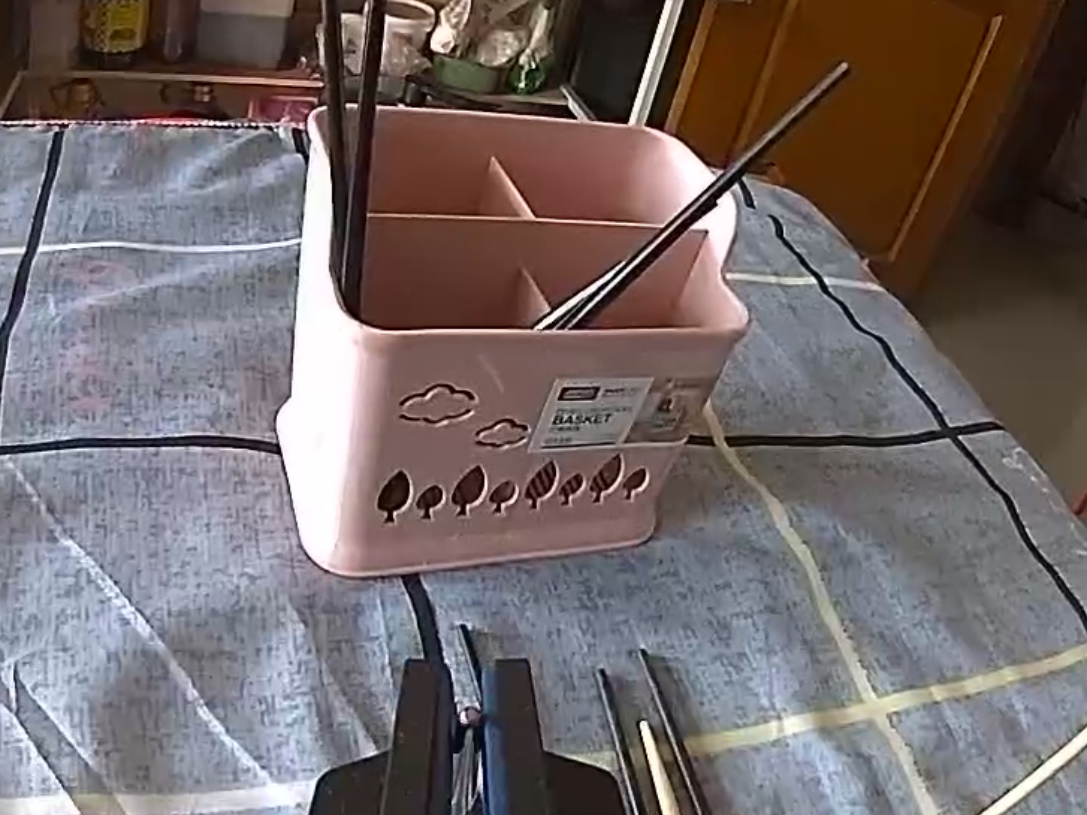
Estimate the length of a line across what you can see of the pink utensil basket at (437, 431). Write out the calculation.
True size ≈ 17.0 cm
Edges: (502, 559), (526, 117)
Apparent size = √((526 − 502)² + (559 − 117)²) = 443 px
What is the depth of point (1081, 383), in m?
2.201
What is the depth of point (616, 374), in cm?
30.6
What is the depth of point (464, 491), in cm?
33.3
